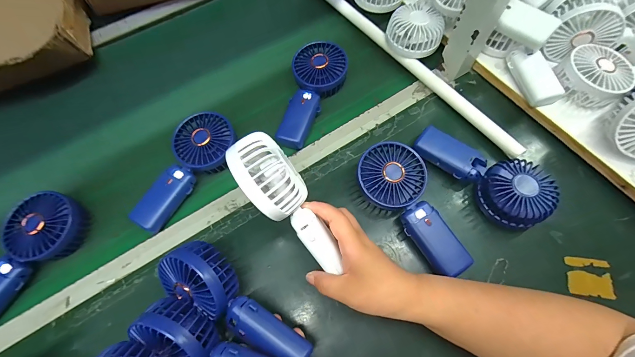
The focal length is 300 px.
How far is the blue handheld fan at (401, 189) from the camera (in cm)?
38.4
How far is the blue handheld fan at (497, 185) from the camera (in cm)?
40.1
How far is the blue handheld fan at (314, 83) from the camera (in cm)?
46.7
